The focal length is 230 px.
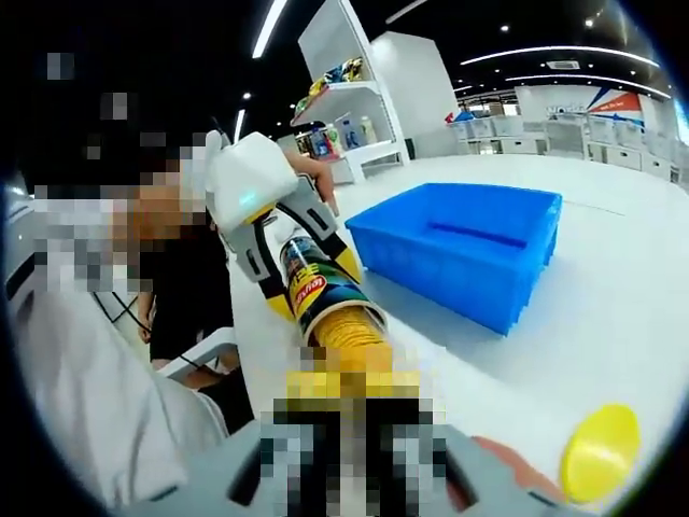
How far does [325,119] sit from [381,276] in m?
1.524

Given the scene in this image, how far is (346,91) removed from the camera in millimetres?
930

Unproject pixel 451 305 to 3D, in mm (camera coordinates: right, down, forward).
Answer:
(89, 43, 196)

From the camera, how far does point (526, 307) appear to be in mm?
163

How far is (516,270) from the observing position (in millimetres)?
115

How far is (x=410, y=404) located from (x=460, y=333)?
12.5cm

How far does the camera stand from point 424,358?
16.7 cm

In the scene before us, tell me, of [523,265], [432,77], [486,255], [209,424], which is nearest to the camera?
[523,265]

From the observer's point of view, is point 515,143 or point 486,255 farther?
point 515,143

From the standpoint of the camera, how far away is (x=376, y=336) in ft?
0.430

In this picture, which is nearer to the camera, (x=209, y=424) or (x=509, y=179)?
(x=209, y=424)

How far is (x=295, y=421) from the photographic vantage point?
6.3 cm

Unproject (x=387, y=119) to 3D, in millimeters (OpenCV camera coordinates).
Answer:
(168, -761, 1054)

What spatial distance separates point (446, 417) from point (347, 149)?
58.53 inches

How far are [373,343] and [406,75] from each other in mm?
2987

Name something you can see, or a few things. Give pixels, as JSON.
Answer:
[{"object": "desk", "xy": [603, 323]}, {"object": "yellow lid", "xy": [600, 452]}]

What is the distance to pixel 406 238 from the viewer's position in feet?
0.642

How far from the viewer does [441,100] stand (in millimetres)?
2276
